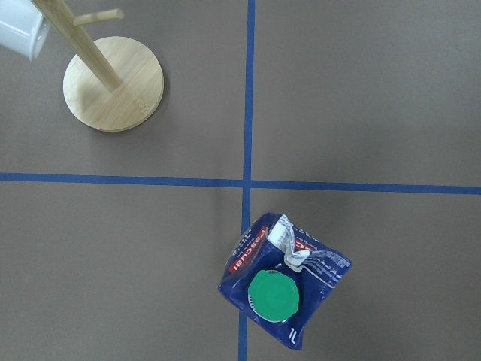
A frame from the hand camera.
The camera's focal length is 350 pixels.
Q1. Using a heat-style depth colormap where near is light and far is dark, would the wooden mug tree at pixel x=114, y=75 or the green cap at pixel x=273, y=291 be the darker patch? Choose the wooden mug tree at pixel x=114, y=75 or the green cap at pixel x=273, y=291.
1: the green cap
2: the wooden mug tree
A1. 2: the wooden mug tree

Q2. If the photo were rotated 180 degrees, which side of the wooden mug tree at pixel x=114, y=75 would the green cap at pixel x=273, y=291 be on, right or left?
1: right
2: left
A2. 2: left

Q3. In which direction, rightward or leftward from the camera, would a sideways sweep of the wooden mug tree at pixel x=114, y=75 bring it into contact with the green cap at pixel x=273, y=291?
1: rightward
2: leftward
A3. 1: rightward

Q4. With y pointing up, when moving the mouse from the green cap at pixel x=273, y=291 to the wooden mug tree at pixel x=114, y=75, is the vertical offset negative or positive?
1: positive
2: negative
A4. 1: positive

